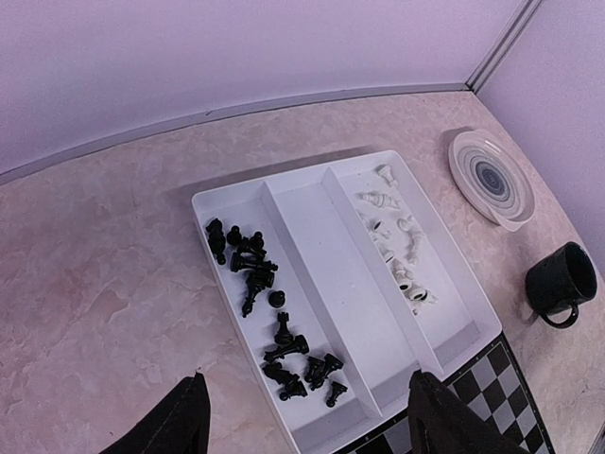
Q1. Can you tell how far the black mug near [561, 281] is from the camera? Tell me briefly.
A1. I'd estimate 34.6 centimeters.

Q2. How far is it, along the gripper's heading, from the fingertips to the white three-compartment tray near [347, 305]? Tell me briefly.
A2. Approx. 20.3 centimeters.

Q3. do i go right to grab the white three-compartment tray near [347, 305]? (yes/no)
A3. yes

Q4. State the lateral offset of the black mug near [561, 281] with respect to the gripper tips. Tell me briefly.
A4. 34.2 centimeters right, roughly.

